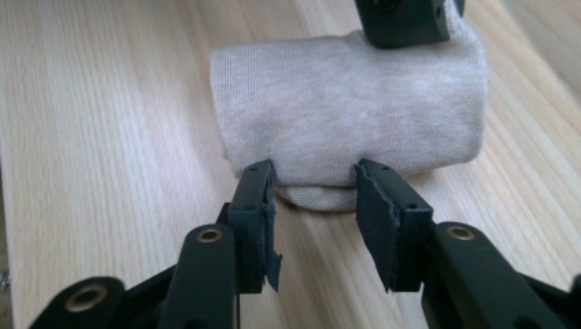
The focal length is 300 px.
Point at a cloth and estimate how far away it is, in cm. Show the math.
Pixel: (328, 102)
Edge pixels: (223, 142), (486, 87)
Size in pixels = √((486 − 223)² + (142 − 87)²) = 269 px
Actual size ≈ 8.4 cm
Depth = focal length × actual size ÷ size in pixels = 300 × 8.4 ÷ 269 = 9.4 cm
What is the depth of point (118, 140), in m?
0.118
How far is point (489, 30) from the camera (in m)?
0.140
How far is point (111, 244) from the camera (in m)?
0.105
